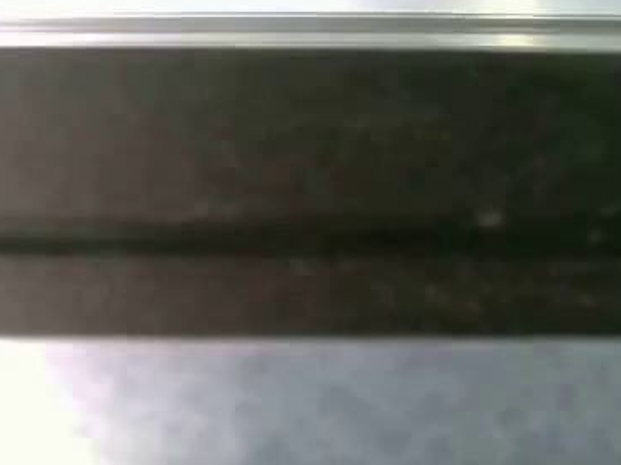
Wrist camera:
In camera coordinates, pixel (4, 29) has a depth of 8.1 inches.
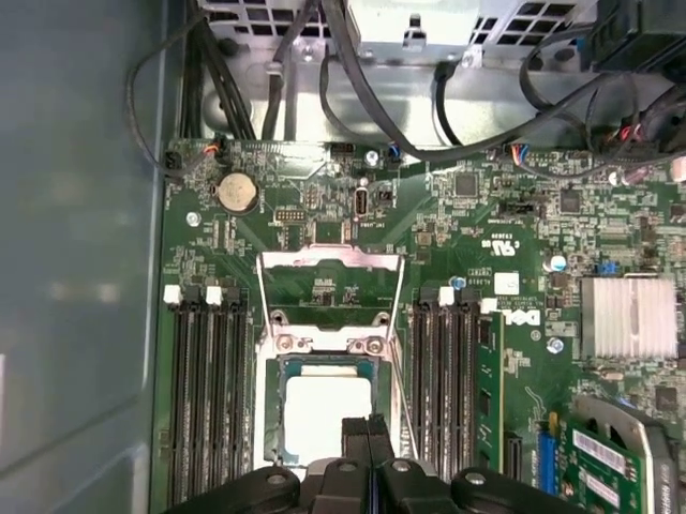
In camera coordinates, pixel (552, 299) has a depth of 8.9 inches.
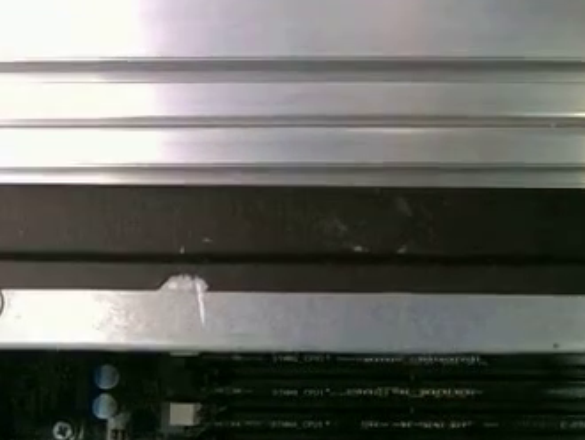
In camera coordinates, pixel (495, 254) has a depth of 3.0 inches.
